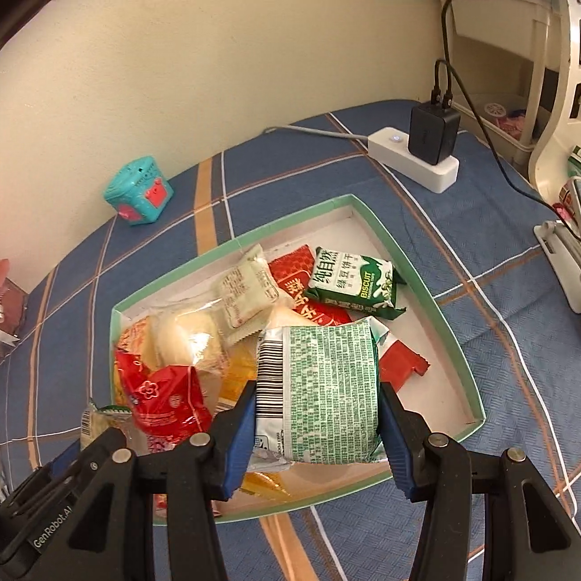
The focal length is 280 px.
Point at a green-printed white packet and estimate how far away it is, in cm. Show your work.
Location: (316, 384)
Edge pixels: (256, 392), (377, 390)
Size in pixels = sqrt((377 - 256)^2 + (392 - 390)^2) = 121 px
True size ≈ 4.9 cm
Depth = focal length * true size / size in pixels = 280 * 4.9 / 121 = 11.3 cm
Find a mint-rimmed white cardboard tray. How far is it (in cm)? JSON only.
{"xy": [445, 396], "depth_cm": 18.3}
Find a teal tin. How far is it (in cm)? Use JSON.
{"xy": [137, 192], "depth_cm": 29.6}
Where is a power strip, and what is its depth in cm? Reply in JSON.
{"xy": [386, 144], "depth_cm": 28.0}
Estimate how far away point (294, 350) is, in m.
0.116
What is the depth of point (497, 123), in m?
0.363
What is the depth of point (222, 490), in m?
0.063
